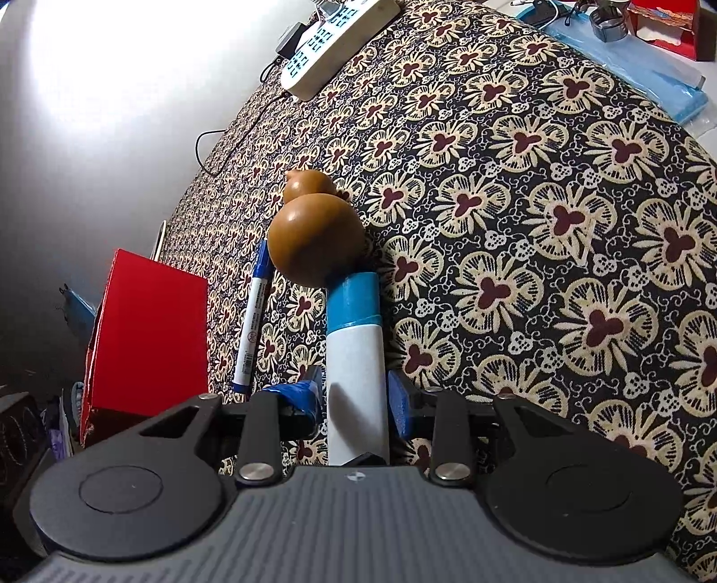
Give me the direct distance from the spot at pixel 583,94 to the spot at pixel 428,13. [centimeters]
~19.5 centimeters

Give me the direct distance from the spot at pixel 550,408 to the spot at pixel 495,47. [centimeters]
~22.3 centimeters

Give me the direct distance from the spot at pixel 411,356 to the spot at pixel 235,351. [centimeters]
~19.1 centimeters

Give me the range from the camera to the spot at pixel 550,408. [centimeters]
Around 10.8 centimeters.

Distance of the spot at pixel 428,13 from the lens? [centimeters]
Its depth is about 22.5 centimeters.

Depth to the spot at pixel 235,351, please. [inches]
It's 11.4 inches away.

